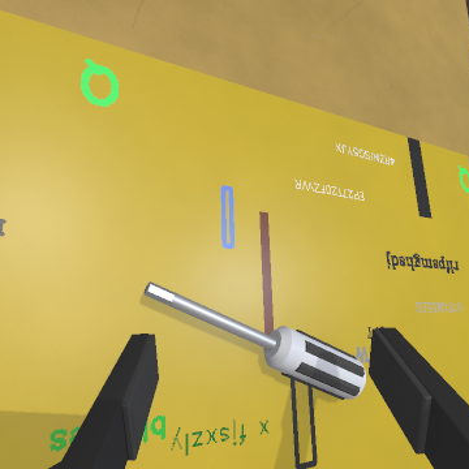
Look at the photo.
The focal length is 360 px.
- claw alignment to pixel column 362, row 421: Right by 0.05 meters, then down by 0.06 meters.
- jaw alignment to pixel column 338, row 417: Right by 0.04 meters, then down by 0.05 meters.
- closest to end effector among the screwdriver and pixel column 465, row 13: The screwdriver.
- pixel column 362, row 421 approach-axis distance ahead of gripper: 0.03 meters.
